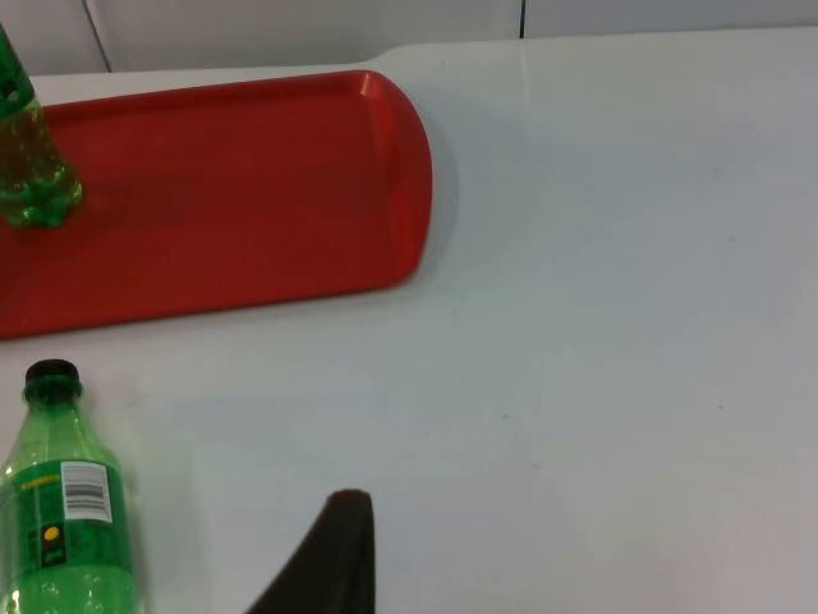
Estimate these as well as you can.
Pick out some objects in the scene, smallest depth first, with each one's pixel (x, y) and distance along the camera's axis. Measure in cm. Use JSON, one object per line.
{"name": "green plastic bottle", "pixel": [64, 536], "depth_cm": 36.3}
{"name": "red tray", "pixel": [212, 197], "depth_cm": 59.9}

